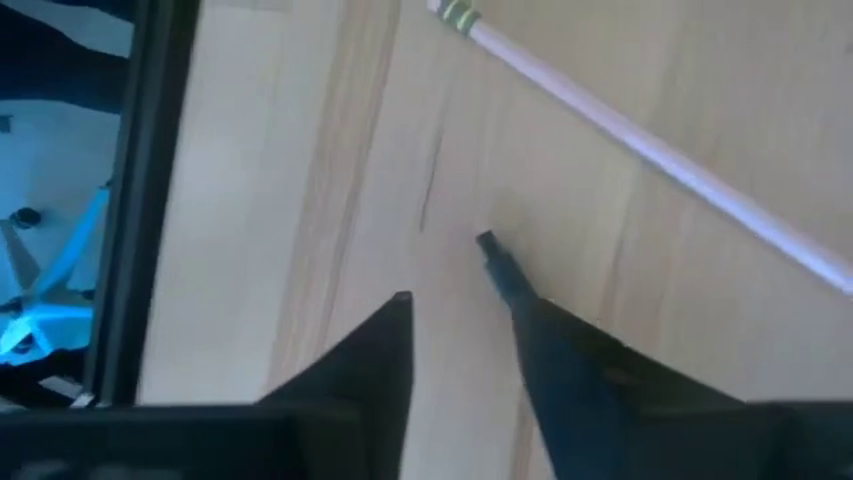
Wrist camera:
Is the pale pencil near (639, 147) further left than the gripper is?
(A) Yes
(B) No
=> B
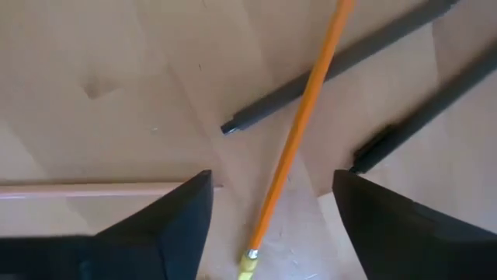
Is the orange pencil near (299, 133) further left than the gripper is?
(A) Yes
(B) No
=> B
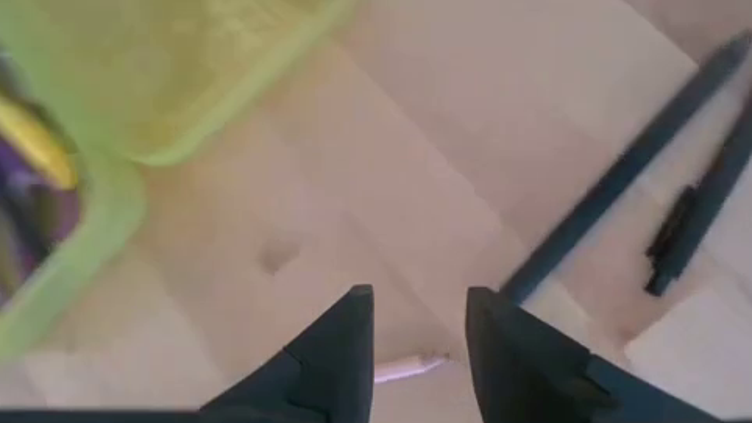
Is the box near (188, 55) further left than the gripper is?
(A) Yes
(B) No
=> A
